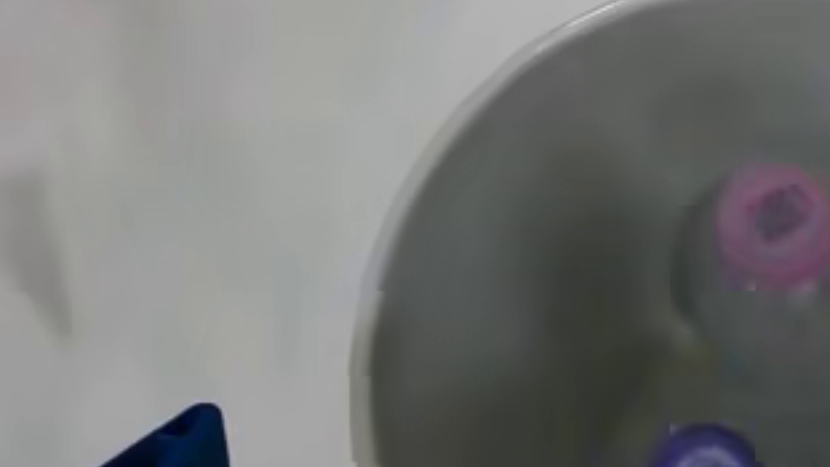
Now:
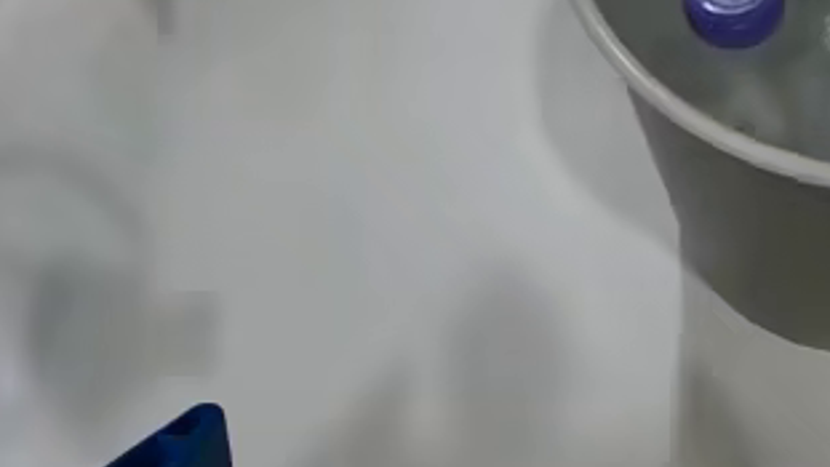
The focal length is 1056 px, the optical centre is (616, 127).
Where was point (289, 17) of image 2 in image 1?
[188, 310]
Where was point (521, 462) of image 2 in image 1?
out of view
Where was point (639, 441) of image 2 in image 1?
out of view
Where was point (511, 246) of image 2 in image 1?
out of view
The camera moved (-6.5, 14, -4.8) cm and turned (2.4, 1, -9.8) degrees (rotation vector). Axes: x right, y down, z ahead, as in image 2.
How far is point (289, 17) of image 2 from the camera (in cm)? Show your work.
Match in image 1: (188, 310)
Lens distortion: small
Without the rotation = (188, 310) rotated by (-2.4, -1, 9.8) degrees = (134, 279)
Disparity in y = 279 - 17 = 262 px
Pixels from centre = 279 - 127 = 152 px
Depth = (focal length * move down - pixels from centre * move ahead) / disparity = (1056 * 14 - 152 * (-4.8)) / 262 = (14784 - (-729.6)) / 262 = 15513.6 / 262 = 59.2 cm
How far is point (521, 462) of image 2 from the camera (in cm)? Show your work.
Match in image 1: out of view, so can't triangulate
Depth ~ 46.2 cm
